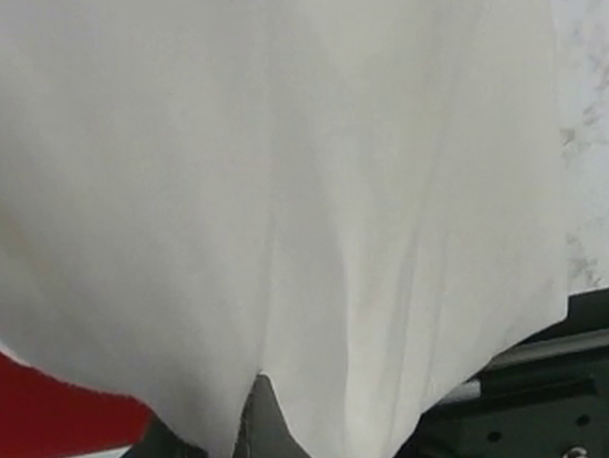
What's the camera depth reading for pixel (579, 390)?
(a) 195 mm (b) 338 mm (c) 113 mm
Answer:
b
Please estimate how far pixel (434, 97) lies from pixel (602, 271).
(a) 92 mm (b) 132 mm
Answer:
b
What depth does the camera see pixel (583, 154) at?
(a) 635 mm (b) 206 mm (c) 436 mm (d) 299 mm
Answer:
d
